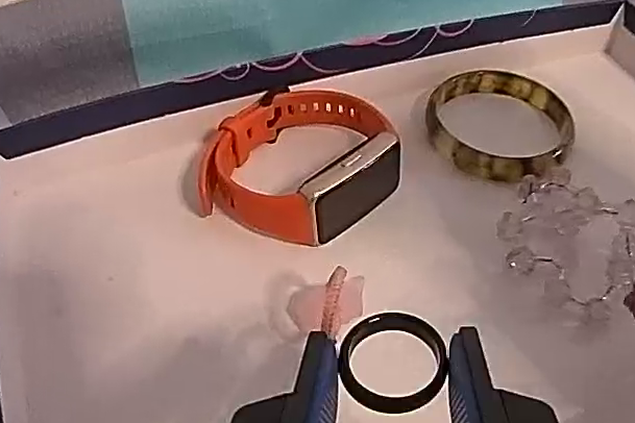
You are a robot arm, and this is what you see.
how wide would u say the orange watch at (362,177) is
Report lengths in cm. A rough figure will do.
approx. 7 cm
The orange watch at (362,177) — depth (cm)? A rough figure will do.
approx. 21 cm
